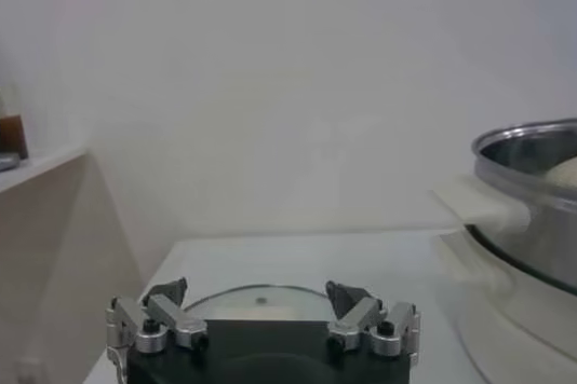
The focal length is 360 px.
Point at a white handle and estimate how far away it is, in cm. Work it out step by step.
Position in the image: (484, 207)
Edges: (441, 184), (522, 228)
Apparent span = √((522 - 441)² + (228 - 184)²) = 92 px
Physical span ≈ 7.5 cm
Depth = focal length × physical span / apparent span = 360 × 7.5 / 92 = 29.3 cm
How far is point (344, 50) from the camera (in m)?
0.57
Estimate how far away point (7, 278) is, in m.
0.85
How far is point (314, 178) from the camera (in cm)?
64.2
